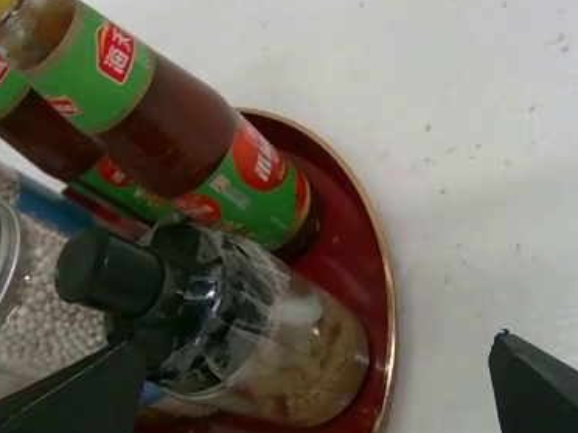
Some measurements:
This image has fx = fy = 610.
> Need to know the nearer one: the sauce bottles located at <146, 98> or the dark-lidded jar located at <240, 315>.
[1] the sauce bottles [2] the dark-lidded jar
2
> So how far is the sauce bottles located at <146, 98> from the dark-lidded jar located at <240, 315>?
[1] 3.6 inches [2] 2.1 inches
1
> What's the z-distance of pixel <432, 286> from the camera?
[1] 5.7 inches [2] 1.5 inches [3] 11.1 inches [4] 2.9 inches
3
